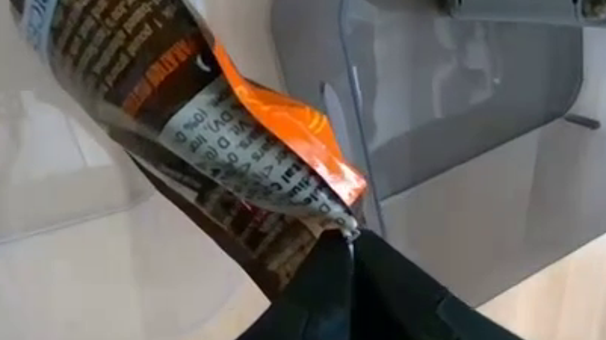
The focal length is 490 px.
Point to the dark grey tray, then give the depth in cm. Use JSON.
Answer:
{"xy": [466, 94], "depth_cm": 26.5}

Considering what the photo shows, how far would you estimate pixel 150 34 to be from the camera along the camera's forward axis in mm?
87

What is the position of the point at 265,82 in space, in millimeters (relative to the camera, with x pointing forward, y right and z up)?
(220, -17, 39)

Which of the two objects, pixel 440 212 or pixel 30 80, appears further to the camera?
pixel 440 212

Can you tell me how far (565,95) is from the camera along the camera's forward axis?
0.290m

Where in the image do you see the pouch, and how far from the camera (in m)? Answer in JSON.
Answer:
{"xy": [150, 64], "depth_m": 0.088}

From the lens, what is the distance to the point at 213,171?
0.092m

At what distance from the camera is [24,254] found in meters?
0.201

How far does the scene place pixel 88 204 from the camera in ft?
0.672

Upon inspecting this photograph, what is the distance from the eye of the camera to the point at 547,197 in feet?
0.998

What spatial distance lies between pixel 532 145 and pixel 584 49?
6.2 centimetres

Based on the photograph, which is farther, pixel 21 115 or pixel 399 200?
pixel 399 200

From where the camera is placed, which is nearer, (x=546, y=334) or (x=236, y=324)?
(x=236, y=324)

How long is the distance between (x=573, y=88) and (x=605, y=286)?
0.614 feet

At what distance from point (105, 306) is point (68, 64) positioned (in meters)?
0.156

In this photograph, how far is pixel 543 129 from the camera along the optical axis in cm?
29.3

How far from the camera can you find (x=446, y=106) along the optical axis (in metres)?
0.262

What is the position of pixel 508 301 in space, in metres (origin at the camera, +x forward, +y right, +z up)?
(0.342, 0.143, -0.091)
